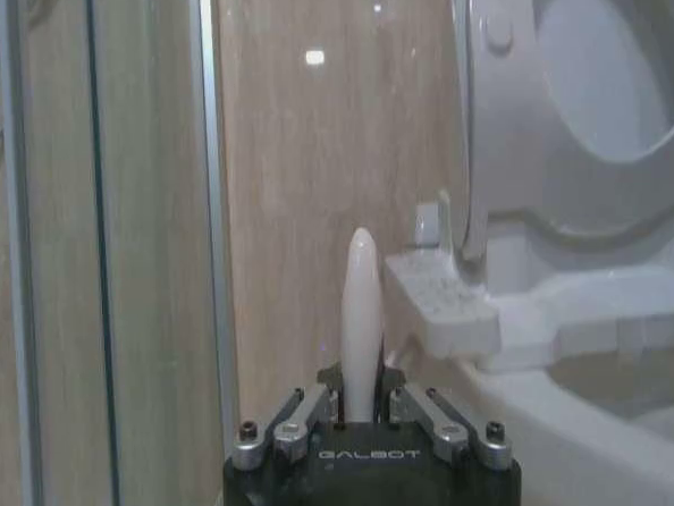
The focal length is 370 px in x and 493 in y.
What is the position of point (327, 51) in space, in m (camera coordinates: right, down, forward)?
(-0.020, -0.296, 0.729)

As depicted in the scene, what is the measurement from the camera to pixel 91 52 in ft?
1.54

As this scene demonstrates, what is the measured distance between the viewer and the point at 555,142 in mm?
447

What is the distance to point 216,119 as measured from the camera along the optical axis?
69.2 cm

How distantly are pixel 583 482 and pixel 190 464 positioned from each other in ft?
1.90

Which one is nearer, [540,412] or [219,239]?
[540,412]

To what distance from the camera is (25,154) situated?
1.137 feet

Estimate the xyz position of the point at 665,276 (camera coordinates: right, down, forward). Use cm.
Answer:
(43.4, 2.3, 47.0)

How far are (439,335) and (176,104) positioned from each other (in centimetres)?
58.2

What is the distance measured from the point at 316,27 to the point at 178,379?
1.812 feet

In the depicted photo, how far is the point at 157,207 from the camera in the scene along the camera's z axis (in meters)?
0.62

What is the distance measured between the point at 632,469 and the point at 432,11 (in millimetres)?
703

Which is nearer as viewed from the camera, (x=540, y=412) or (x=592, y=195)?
(x=540, y=412)

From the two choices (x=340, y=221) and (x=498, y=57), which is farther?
(x=340, y=221)

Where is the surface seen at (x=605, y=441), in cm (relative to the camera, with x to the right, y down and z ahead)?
(20.1, 10.6, 26.5)

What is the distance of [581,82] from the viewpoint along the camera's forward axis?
0.54 m

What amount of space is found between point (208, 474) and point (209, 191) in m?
0.37

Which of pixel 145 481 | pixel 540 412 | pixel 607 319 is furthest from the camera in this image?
pixel 145 481

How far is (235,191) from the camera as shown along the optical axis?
71.8 centimetres

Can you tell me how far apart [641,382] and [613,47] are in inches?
14.41

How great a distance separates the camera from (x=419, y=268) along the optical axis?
0.51 m

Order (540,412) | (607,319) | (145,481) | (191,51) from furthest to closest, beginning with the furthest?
(191,51)
(145,481)
(607,319)
(540,412)

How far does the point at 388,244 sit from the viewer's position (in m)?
0.71
